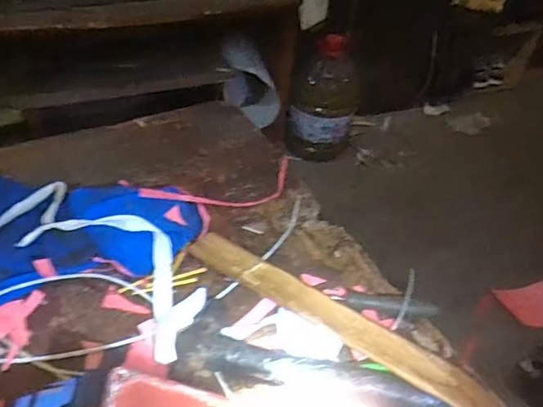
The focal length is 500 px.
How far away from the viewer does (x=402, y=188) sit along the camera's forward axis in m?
1.86

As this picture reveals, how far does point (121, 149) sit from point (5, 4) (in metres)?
0.67

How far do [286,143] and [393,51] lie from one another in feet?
2.72

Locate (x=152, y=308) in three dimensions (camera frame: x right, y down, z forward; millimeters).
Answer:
(-133, 118, 557)

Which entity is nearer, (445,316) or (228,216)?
(228,216)

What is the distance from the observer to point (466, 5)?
201.7 centimetres

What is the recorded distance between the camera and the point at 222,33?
4.799 ft

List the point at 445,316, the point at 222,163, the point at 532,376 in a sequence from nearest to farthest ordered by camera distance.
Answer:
the point at 222,163 < the point at 532,376 < the point at 445,316

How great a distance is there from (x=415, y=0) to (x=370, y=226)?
0.97 m

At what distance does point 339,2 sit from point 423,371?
153.0 centimetres

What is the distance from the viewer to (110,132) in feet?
2.58

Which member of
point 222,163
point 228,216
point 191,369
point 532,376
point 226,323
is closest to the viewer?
point 191,369

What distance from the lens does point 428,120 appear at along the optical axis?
2147mm

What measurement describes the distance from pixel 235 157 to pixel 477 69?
2271mm

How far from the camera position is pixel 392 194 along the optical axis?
1883 mm

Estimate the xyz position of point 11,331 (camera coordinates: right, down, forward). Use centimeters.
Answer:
(-27.2, 13.4, 52.0)

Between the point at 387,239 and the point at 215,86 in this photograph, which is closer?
the point at 215,86

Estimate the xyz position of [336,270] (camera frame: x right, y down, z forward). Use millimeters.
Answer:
(82, 85, 629)

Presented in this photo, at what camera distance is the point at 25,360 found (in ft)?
1.64

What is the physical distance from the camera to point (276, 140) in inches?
68.57

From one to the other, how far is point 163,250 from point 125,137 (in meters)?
0.27

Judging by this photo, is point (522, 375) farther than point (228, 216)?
Yes

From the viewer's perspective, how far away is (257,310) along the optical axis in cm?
56.3
